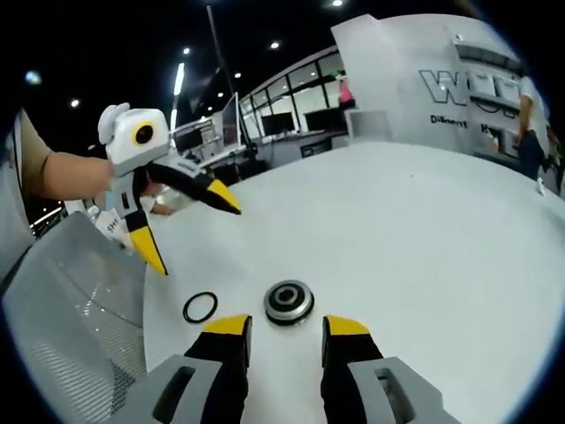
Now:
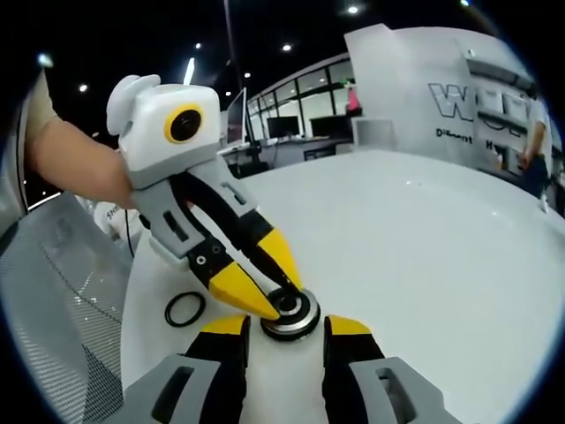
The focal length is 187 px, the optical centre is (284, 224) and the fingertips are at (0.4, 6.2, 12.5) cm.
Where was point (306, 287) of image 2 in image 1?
[301, 281]
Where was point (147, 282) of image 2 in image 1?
[163, 284]
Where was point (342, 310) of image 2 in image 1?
[339, 310]
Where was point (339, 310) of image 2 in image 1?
[337, 310]
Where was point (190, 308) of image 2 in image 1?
[205, 306]
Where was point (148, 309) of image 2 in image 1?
[167, 309]
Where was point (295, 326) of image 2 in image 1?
[293, 312]
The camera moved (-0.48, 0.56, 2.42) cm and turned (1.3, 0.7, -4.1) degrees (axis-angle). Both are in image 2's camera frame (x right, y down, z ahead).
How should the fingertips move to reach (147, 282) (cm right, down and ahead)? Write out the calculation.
Match in image 1: (163, 284)
Lens distortion: too large to triangulate
Estimated depth ≈ 18.6 cm
Right of the camera ≈ -17.7 cm
Down from the camera ≈ 7.4 cm
Offset = (right, down, depth) - fingertips = (-17.7, 7.4, 18.6) - (0.4, 6.2, 12.5) = (-18.1, 1.2, 6.1) cm
Between the fingers? no
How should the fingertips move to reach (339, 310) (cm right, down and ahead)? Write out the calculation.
Match in image 1: (337, 310)
Lens distortion: too large to triangulate
Estimated depth ≈ 13.2 cm
Right of the camera ≈ 4.3 cm
Down from the camera ≈ 6.8 cm
Offset = (right, down, depth) - fingertips = (4.3, 6.8, 13.2) - (0.4, 6.2, 12.5) = (3.9, 0.6, 0.7) cm
Between the fingers? maybe
